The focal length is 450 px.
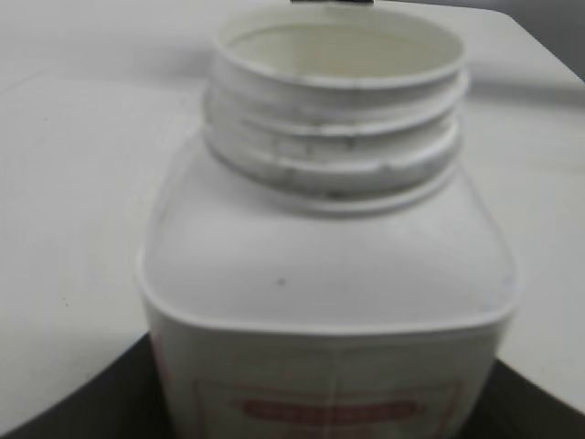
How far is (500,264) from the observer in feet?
0.68

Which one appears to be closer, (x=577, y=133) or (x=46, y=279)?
(x=46, y=279)

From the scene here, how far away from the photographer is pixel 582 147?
302mm

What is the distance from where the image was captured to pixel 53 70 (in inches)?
13.45

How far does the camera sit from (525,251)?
0.22 metres

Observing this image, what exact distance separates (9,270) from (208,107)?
158mm

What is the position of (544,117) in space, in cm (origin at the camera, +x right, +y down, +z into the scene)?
(18.5, -6.4, 33.4)

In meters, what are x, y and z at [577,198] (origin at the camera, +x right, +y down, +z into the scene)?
(0.159, -0.003, 0.254)

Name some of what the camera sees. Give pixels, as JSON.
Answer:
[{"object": "pink-red label", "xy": [324, 406]}]

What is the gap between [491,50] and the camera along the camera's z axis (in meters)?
0.44

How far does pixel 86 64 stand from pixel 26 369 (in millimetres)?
271

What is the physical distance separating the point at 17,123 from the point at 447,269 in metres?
0.26

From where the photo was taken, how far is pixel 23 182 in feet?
0.76

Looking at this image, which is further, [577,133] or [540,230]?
[577,133]

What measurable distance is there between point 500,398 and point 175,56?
366 mm

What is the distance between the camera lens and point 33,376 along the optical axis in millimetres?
150

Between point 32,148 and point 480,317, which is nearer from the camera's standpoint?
point 480,317

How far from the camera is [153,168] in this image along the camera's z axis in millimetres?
249
